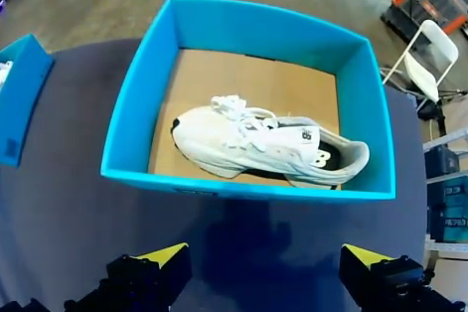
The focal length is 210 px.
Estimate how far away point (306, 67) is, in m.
0.419
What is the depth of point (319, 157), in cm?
33.0
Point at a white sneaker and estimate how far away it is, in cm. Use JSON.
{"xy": [229, 138], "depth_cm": 27.1}
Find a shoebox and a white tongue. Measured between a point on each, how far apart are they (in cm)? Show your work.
Shoebox: pixel (293, 64), depth ≈ 41.1 cm
White tongue: pixel (304, 138), depth ≈ 25.8 cm
Difference in the image plane ≈ 19.3 cm
Depth difference = 41.1 − 25.8 = 15.3 cm
Distance = √(difference in the image plane² + depth difference²) = √(19.3² + 15.3²) = 24.6 cm
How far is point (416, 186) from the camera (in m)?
0.453
